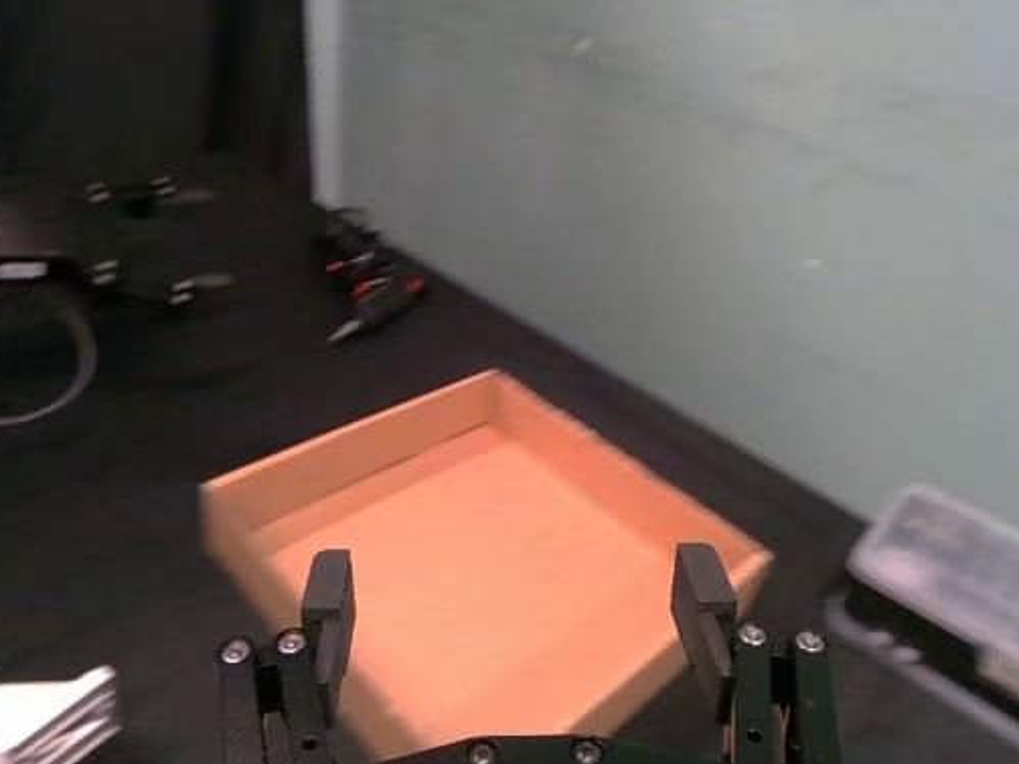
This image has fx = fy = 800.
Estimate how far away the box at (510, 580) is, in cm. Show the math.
Physical size: about 20.5 cm
Endpoints: (383, 414), (620, 723)
Apparent size = sqrt((620 - 383)^2 + (723 - 414)^2) = 389 px
Depth = focal length * physical size / apparent size = 800 * 20.5 / 389 = 42.2 cm
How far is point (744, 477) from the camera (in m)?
0.515
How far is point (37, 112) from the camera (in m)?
0.901
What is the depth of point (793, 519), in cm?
48.5
